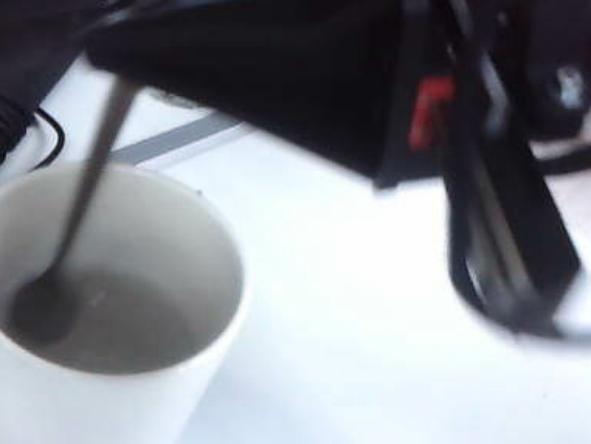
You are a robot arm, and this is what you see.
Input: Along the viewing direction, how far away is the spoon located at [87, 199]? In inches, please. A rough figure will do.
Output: I'd say 9 in.
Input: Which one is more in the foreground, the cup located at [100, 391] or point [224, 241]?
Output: The cup located at [100, 391], it seems.
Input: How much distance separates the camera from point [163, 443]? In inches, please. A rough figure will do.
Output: Looks like 9 in.
